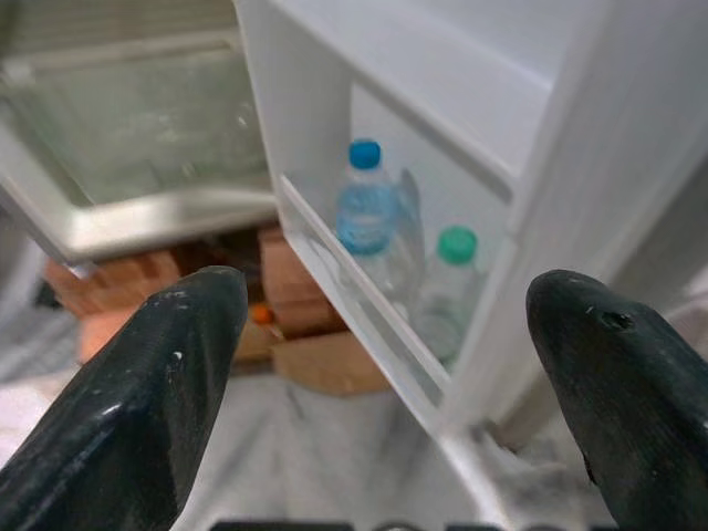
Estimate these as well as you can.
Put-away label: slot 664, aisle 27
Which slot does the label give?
The label gives slot 664.

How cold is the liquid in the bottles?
Can't tell from a photo.

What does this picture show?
Two black gripper fingers frame a white shelf unit, which looks like an open fridge door, holding two clear plastic bottles.

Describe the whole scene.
A white unit with shelves, resembling a fridge door, stands open at a tilt, with two clear plastic bottles, one blue-capped and one green-capped, behind a rail. On the left are a pale-framed glassy panel and some brown, box-like shapes above a whitish, blurry surface. Two dark, scuffed gripper fingers reach in from the lower left and right.

Depth of the blue cap located at (364, 155) from the viewer, in cm? Just the number.
39.2

What's the extra depth of point (391, 466) beyond point (312, 196), in cm? Just the number.
19.1

